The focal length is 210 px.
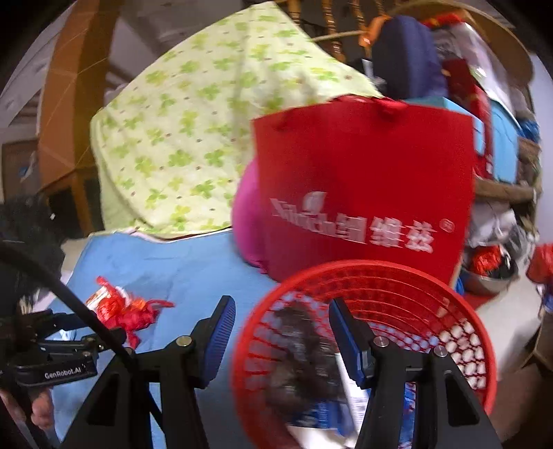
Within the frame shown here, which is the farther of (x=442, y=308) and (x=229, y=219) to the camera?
(x=229, y=219)

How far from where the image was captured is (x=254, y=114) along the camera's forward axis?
0.708 metres

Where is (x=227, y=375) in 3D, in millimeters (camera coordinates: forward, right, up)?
(245, -72, -181)

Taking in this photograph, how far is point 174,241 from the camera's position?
0.741 m

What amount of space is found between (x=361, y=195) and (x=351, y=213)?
0.026 m

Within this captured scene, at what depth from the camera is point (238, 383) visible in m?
0.122

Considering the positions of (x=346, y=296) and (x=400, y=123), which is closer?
(x=400, y=123)

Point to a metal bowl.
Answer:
(491,276)

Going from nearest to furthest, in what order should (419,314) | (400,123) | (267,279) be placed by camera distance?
1. (400,123)
2. (419,314)
3. (267,279)

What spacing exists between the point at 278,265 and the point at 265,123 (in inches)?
10.26

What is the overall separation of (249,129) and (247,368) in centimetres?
84.2

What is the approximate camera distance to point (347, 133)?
197 mm

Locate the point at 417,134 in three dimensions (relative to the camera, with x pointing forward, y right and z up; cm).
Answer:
(16.1, 14.0, 11.1)

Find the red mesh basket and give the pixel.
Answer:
(380, 297)

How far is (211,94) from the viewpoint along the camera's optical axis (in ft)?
2.764

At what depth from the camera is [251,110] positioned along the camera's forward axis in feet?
2.317

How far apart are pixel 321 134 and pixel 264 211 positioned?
196 mm

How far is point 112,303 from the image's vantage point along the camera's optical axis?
0.302m

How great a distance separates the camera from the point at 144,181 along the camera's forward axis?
34.27 inches
